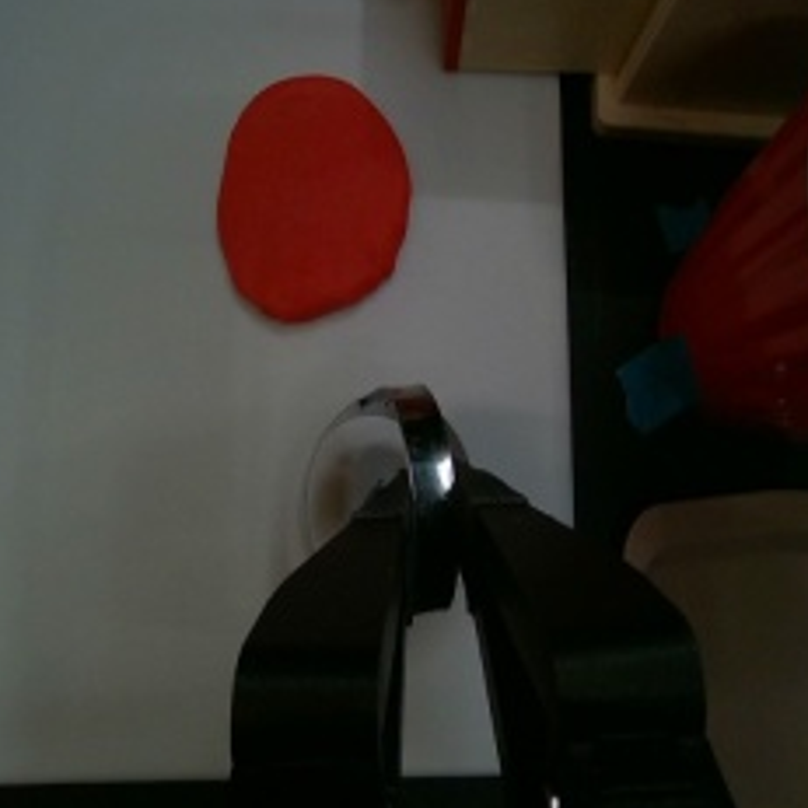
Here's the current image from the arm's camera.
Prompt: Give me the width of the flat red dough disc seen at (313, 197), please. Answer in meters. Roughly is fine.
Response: about 0.08 meters

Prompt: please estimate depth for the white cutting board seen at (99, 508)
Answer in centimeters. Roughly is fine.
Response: about 22 centimeters

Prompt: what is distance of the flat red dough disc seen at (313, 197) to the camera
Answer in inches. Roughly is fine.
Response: about 9 inches

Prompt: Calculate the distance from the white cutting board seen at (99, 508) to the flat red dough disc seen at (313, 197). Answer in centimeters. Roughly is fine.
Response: about 13 centimeters

